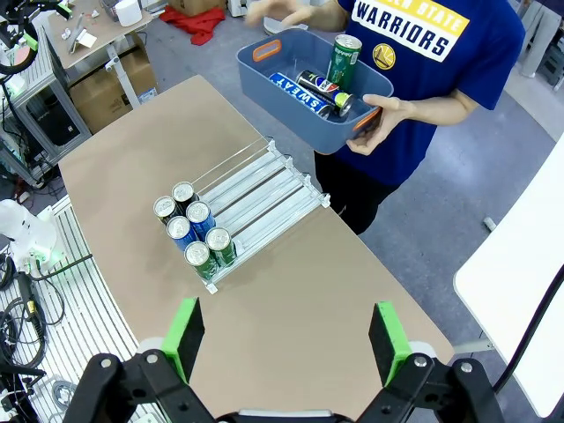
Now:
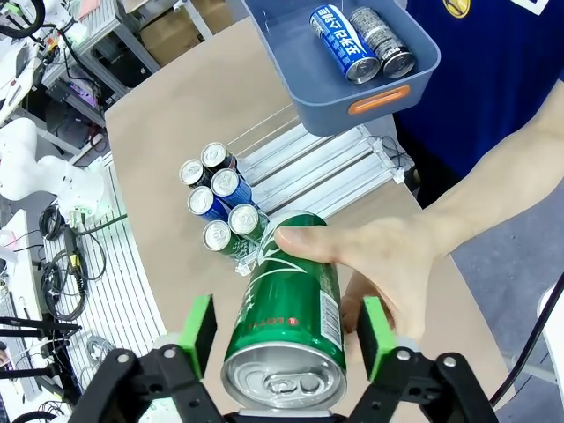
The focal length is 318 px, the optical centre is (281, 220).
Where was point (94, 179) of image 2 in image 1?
[47, 226]
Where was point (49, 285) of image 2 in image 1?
[4, 334]
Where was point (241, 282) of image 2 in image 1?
[211, 298]
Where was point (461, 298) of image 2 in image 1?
[390, 285]
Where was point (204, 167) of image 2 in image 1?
[176, 202]
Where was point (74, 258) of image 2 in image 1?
[31, 304]
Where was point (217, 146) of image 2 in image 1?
[185, 185]
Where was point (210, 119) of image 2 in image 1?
[164, 167]
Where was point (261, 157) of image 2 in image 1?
[216, 195]
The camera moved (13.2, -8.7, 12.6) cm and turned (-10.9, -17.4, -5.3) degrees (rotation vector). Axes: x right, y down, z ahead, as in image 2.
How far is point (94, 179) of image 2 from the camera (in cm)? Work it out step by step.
Match in image 1: (47, 226)
Lens distortion: too large to triangulate
Depth ≈ 91.8 cm
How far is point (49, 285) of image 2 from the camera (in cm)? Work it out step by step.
Match in image 1: (4, 334)
Lens distortion: too large to triangulate
Depth ≈ 90.5 cm
